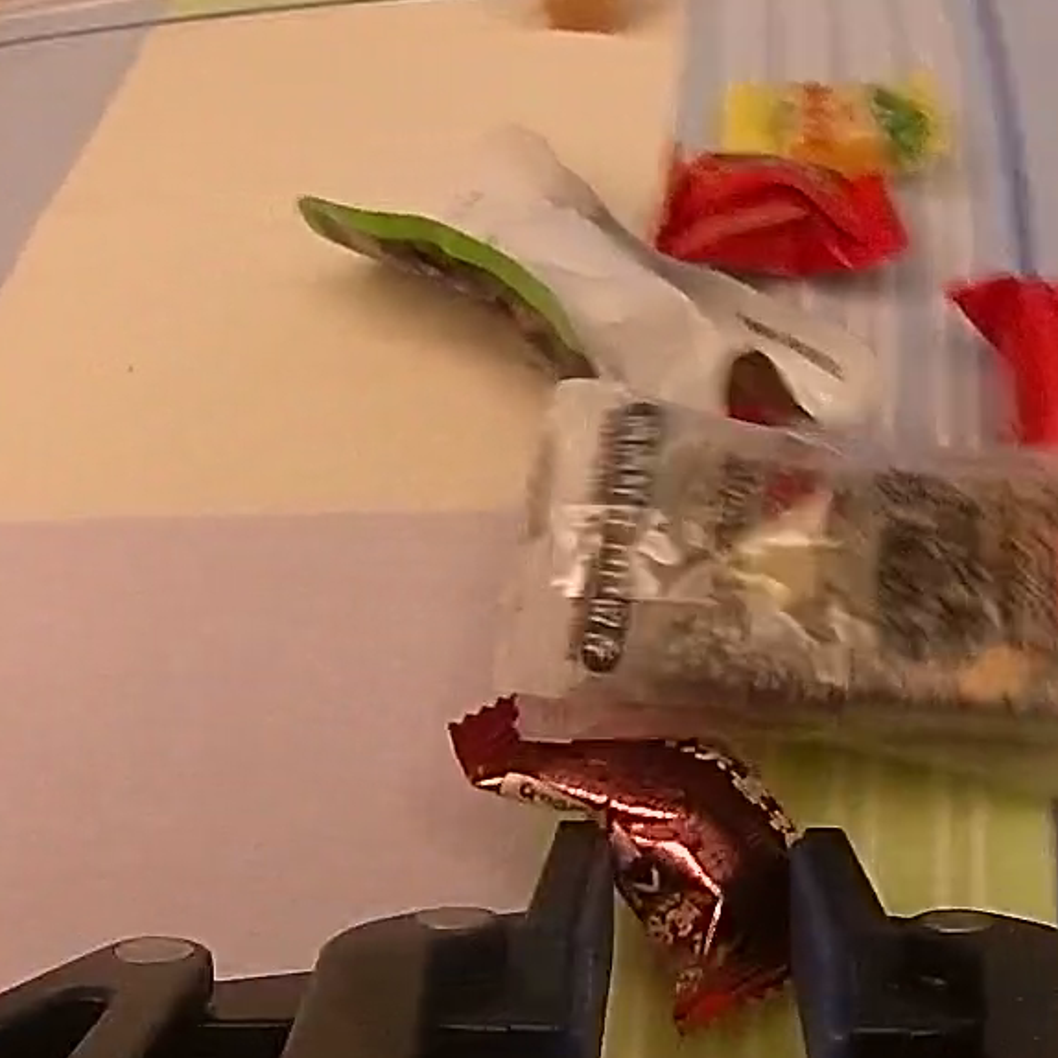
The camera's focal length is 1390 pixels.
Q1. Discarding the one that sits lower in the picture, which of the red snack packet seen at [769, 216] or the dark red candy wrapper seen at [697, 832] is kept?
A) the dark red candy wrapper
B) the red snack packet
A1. B)

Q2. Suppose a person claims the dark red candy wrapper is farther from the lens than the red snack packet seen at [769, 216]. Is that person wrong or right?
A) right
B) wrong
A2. B)

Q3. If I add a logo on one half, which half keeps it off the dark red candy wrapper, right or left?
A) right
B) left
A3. B)

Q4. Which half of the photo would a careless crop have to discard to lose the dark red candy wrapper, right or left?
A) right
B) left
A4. A)

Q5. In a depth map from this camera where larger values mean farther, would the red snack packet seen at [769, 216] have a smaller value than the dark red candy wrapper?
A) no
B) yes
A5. A)

